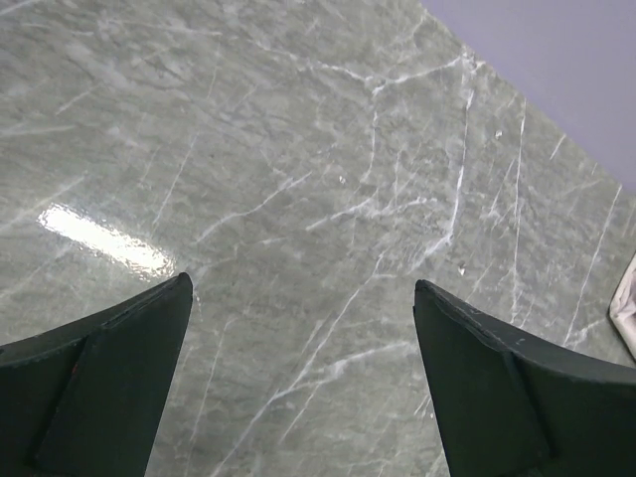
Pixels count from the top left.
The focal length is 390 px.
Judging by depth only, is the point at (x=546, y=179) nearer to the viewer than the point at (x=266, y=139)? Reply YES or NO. NO.
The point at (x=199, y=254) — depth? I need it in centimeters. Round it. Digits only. 32
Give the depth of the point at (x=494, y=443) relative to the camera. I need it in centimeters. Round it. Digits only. 8
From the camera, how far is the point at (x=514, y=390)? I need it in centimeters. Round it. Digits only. 7
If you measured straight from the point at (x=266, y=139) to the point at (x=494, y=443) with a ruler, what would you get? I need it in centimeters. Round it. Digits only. 32
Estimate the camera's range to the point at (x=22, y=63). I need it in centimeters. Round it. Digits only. 28
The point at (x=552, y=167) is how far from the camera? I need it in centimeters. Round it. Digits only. 55
